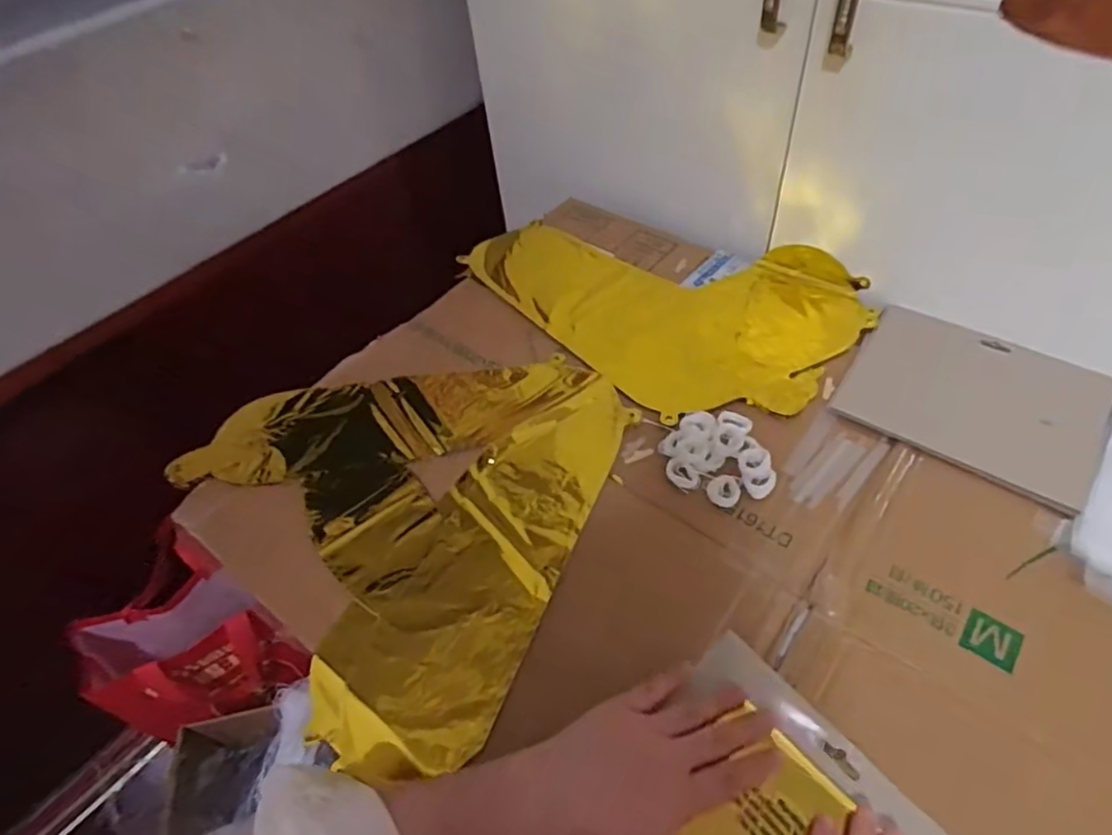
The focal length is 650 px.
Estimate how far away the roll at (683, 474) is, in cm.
53.4
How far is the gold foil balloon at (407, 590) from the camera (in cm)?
56.7
